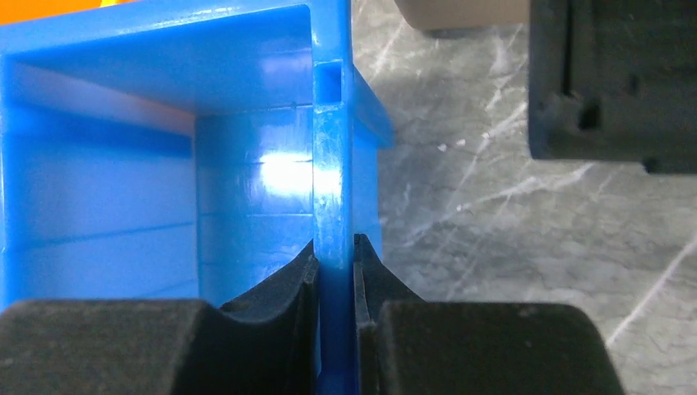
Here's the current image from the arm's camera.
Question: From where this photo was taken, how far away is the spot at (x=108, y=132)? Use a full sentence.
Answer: In camera coordinates, the spot at (x=108, y=132) has a depth of 18.2 cm.

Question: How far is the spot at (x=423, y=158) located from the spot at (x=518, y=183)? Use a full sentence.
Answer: The spot at (x=423, y=158) and the spot at (x=518, y=183) are 5.3 cm apart.

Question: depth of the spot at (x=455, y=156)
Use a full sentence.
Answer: The camera's distance to the spot at (x=455, y=156) comes out to 20.2 cm.

